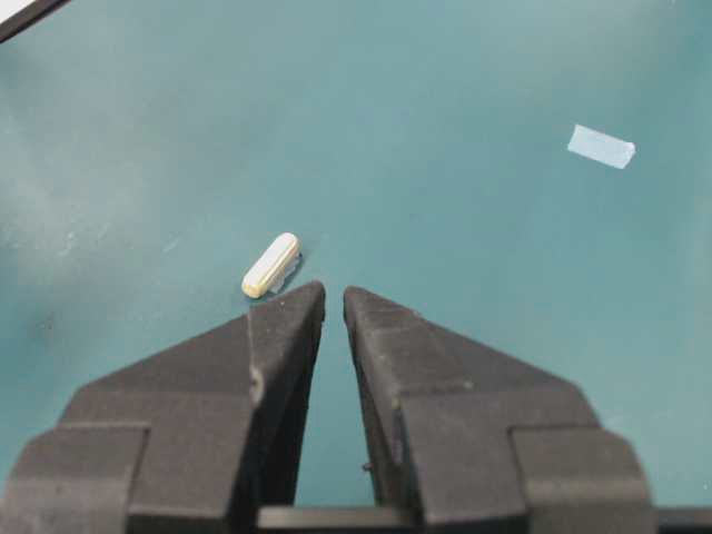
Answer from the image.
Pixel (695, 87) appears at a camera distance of 0.34 metres.
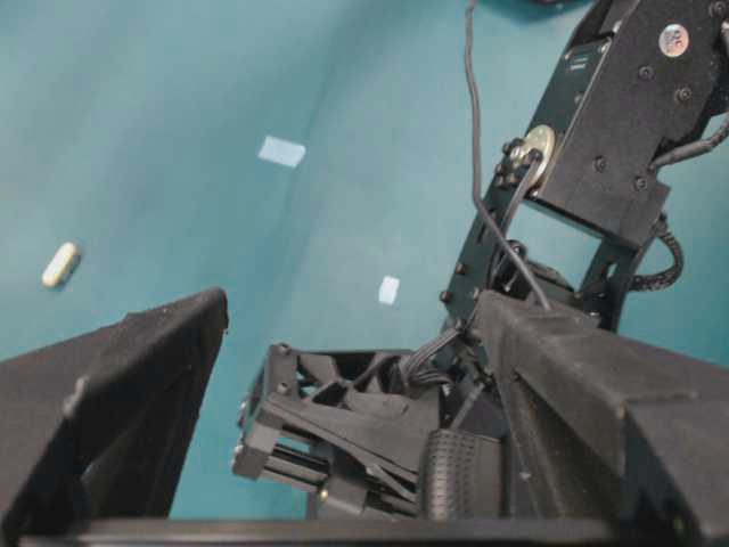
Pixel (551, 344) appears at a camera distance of 0.12 metres.
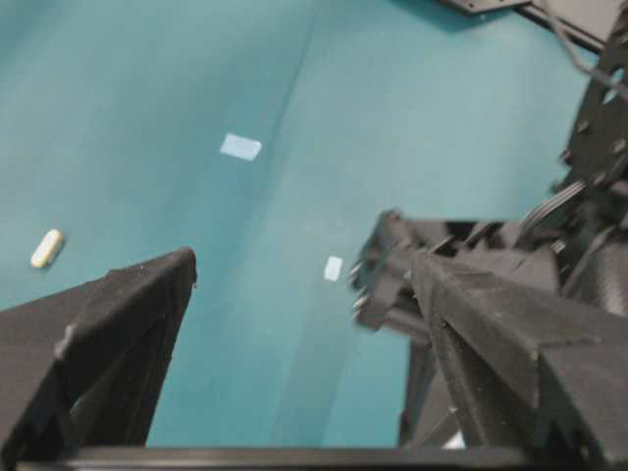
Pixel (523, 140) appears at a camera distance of 0.57 metres.
